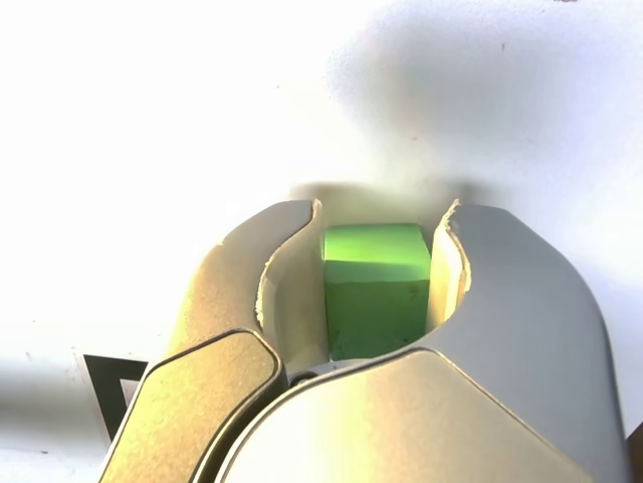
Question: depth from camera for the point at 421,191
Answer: about 15.1 cm

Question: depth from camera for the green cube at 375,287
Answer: about 12.1 cm

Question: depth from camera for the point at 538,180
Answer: about 14.4 cm

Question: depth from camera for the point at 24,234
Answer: about 18.1 cm

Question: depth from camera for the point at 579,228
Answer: about 15.0 cm

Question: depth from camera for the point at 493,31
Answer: about 12.1 cm

